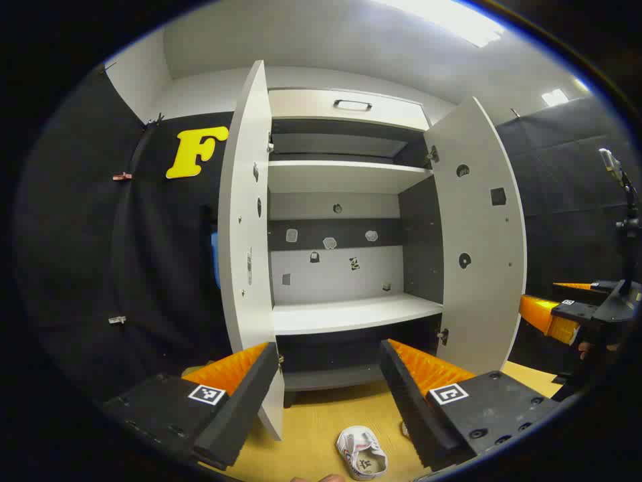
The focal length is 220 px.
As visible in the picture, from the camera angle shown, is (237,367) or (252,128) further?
(252,128)

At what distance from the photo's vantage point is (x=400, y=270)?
2.416 feet

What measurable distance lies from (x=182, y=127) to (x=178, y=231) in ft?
2.13

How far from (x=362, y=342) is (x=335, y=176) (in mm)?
634

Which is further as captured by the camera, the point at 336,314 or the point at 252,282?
the point at 336,314

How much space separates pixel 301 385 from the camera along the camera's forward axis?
41.2cm

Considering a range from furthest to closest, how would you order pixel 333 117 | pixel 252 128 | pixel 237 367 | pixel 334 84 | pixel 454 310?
pixel 334 84, pixel 333 117, pixel 454 310, pixel 252 128, pixel 237 367

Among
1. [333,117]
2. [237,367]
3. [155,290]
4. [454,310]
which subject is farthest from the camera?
[155,290]

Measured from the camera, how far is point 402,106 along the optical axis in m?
0.54

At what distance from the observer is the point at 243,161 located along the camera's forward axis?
25.6cm

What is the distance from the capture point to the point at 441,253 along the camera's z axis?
0.51 metres

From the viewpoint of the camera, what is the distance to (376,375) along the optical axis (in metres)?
0.44

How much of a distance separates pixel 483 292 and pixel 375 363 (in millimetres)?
373

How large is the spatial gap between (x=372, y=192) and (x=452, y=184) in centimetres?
33.5

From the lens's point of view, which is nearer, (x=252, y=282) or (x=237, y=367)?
(x=237, y=367)

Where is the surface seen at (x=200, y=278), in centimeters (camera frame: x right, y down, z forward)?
(-48.3, 16.8, 75.2)

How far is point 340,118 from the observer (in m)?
0.53

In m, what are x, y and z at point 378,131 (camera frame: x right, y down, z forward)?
(0.181, -0.400, 0.588)

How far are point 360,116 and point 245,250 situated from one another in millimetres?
552

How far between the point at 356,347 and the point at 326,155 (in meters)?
0.79

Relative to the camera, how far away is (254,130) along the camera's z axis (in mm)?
306

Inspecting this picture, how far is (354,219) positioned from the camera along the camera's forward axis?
2.429ft

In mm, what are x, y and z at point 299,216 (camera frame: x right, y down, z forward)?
(-75, -96, 730)
